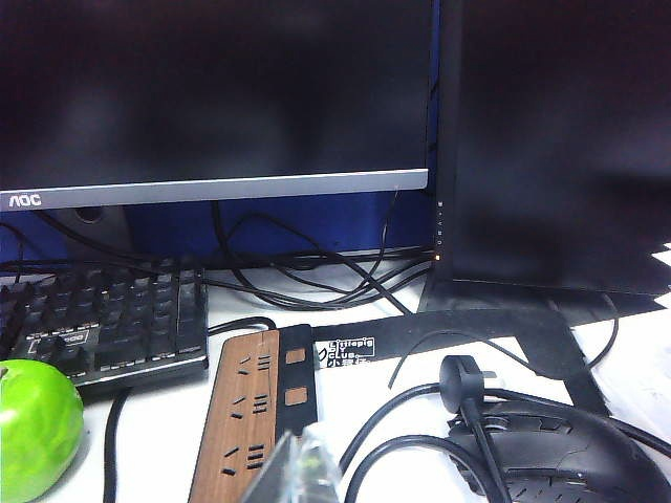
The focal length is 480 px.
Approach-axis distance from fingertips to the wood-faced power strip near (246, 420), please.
0.131 metres.
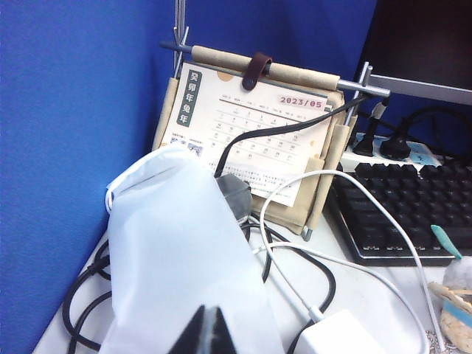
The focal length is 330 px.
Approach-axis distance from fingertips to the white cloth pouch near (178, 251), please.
0.112 metres.
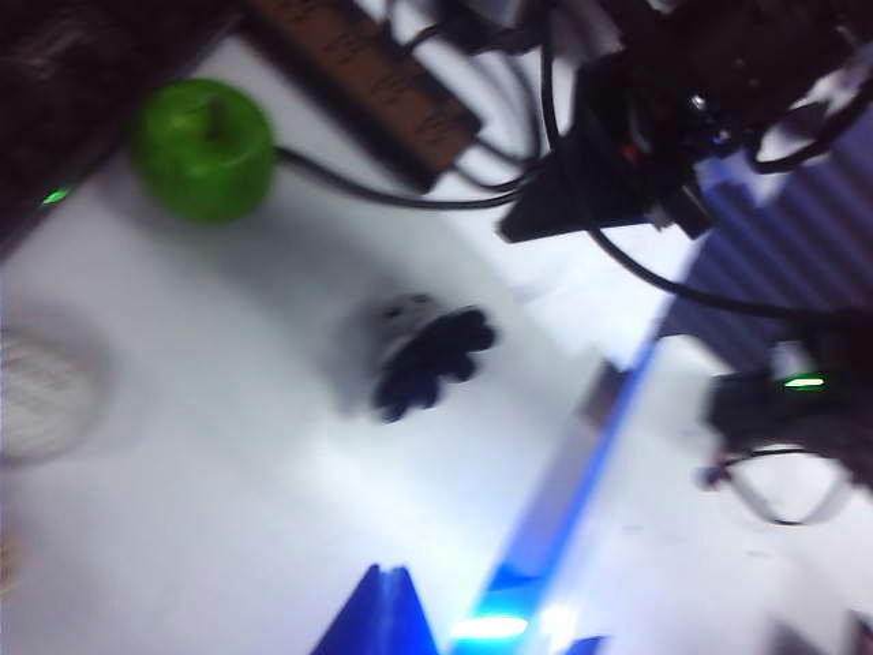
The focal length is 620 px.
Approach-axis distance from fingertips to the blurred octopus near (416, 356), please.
0.259 metres.
